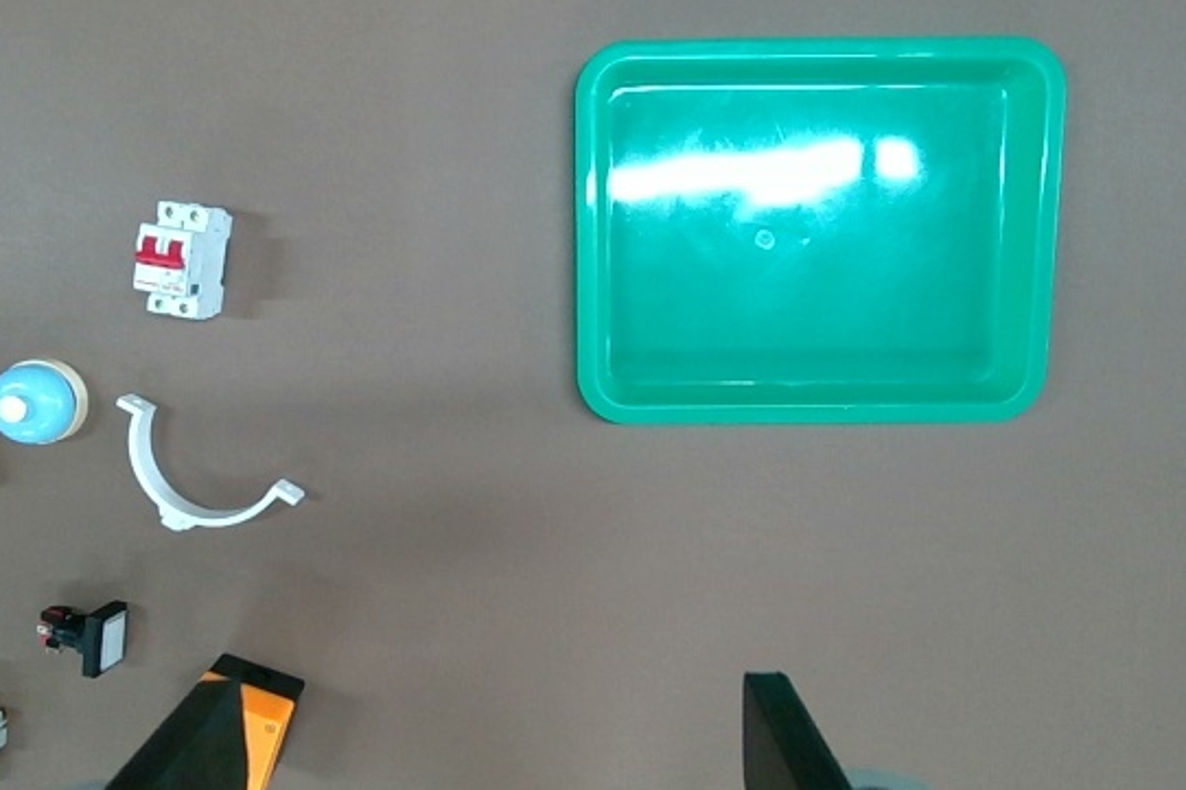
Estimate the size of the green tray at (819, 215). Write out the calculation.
True size ≈ 32.8 cm
Edges: (578, 233), (1055, 228)
Apparent size = √((1055 - 578)² + (233 - 228)²) = 477 px
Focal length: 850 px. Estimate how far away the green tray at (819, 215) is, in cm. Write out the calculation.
Depth = focal length · true size / apparent size = 850 · 32.8 / 477 = 58.4 cm
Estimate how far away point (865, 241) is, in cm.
61.1
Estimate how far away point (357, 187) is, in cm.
61.7
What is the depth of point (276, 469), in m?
0.650
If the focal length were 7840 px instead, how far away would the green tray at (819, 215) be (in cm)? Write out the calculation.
Depth = focal length · true size / apparent size = 7840 · 32.8 / 477 = 539.1 cm
